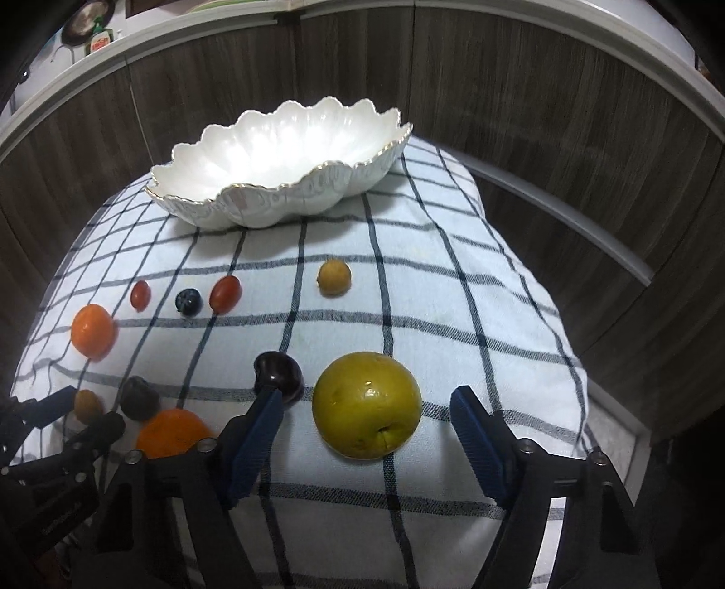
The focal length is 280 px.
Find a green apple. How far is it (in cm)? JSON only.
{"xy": [366, 397], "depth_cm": 10.1}
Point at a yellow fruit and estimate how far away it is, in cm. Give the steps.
Location: (335, 277)
Endpoints: (334, 258), (334, 296)
Apparent span = 296 - 258 = 38 px
Actual span ≈ 2.4 cm
Distance = focal length · actual span / apparent span = 280 · 2.4 / 38 = 17.7 cm
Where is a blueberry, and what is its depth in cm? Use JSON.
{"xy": [187, 299], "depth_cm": 17.0}
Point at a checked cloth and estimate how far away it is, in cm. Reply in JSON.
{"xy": [442, 297], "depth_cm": 18.1}
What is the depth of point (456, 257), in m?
0.201
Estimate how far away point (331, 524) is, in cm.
10.2
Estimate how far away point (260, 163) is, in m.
0.315
